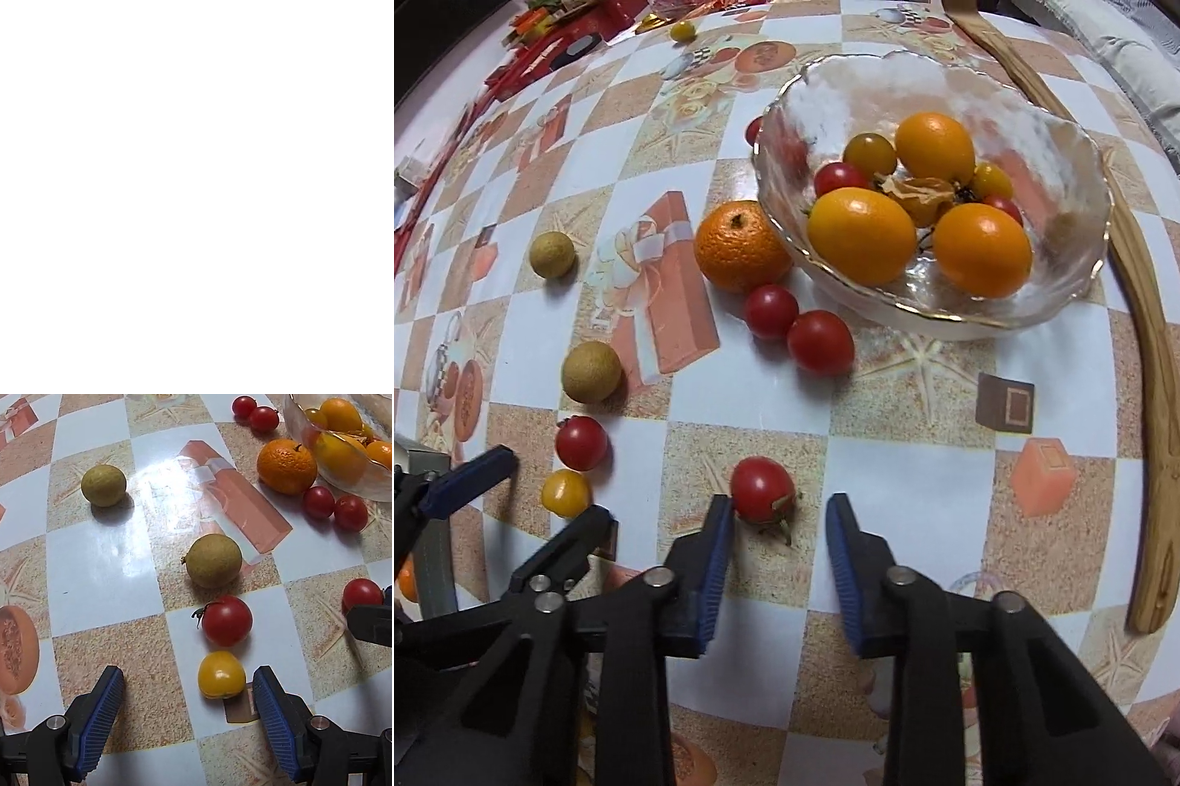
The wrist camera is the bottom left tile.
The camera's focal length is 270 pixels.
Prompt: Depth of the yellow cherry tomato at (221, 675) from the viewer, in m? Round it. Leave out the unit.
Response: 0.11

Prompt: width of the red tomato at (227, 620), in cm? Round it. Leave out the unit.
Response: 2

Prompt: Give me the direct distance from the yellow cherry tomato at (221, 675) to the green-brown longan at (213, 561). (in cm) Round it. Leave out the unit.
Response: 5

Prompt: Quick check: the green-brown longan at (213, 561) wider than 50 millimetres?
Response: No

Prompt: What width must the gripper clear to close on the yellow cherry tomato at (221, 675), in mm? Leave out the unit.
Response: 21

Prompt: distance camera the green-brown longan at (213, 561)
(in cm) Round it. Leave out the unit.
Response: 12

